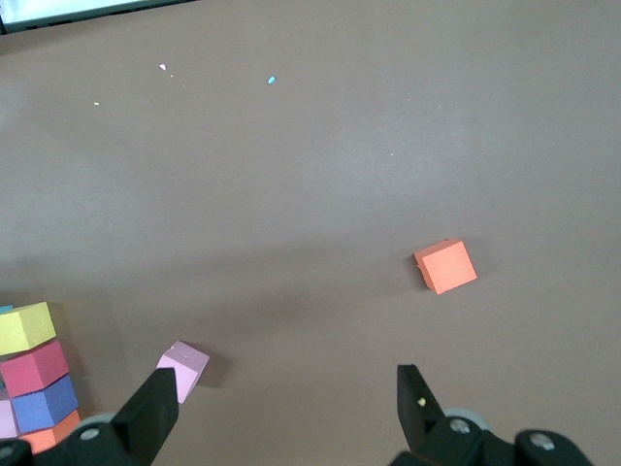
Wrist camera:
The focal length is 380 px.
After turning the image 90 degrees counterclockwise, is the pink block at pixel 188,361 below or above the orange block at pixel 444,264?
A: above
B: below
B
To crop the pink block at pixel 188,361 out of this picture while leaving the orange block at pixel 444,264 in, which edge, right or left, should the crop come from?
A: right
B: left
B
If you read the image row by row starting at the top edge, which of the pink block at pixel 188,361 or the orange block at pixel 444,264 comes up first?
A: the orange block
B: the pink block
A
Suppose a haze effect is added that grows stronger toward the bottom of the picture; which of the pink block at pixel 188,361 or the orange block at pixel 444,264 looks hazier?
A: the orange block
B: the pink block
B
